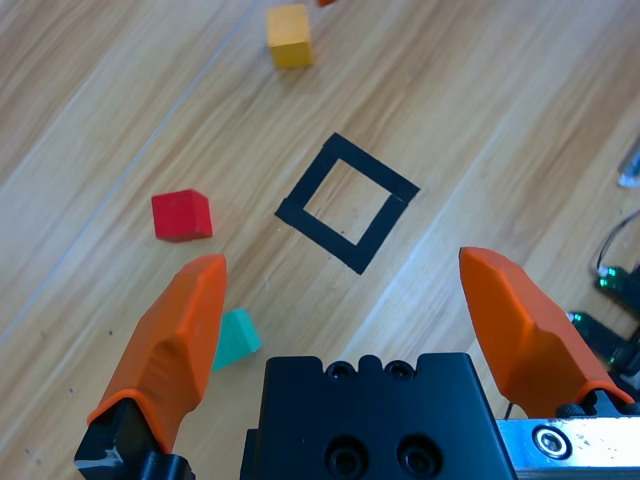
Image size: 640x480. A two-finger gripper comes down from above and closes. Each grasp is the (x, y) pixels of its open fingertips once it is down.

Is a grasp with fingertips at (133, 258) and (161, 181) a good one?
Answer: No

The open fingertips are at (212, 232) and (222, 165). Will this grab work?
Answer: No

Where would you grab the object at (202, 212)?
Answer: [[170, 258], [195, 180]]

